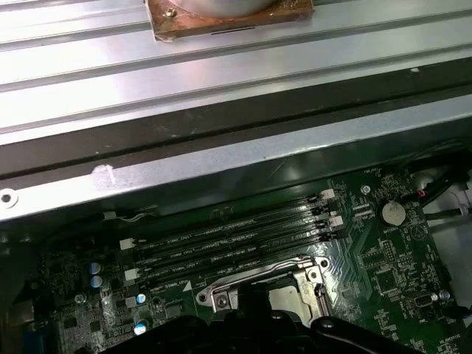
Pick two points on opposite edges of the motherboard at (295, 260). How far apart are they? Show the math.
Real size ≈ 30.5 cm
Opposite edges: (43, 260), (440, 260)
Size in pixels = 440 - 43 = 397 px
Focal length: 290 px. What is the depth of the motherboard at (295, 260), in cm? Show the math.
Depth = focal length * real size / size in pixels = 290 * 30.5 / 397 = 22.3 cm
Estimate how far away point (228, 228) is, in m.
0.22
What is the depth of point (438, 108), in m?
0.09
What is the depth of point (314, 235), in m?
0.23
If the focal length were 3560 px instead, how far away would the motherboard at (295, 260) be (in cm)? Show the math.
Depth = focal length * real size / size in pixels = 3560 * 30.5 / 397 = 273.5 cm
